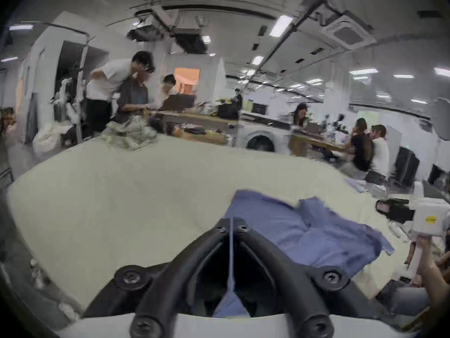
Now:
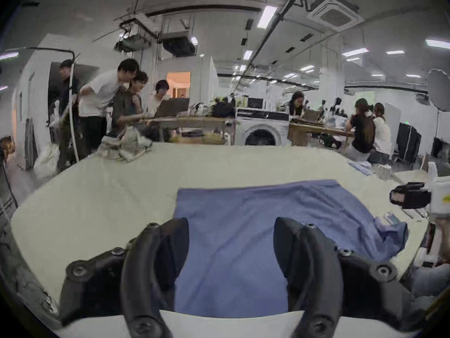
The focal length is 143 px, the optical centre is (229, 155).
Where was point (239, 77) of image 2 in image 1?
[246, 81]
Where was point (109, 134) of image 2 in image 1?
[114, 120]
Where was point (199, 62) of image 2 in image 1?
[209, 61]
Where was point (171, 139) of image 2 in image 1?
[173, 132]
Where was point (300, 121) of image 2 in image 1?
[301, 132]
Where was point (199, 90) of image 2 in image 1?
[206, 89]
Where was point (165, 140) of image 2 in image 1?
[167, 133]
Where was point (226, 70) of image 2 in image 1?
[234, 72]
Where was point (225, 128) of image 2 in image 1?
[228, 129]
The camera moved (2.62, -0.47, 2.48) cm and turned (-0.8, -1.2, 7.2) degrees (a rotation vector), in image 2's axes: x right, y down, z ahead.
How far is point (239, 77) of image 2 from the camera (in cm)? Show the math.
Same point in image 1: (246, 81)
Lens distortion: too large to triangulate
Estimated depth ≈ 710.4 cm
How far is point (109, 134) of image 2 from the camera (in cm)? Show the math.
Same point in image 1: (114, 120)
Lens distortion: too large to triangulate
Estimated depth ≈ 130.5 cm
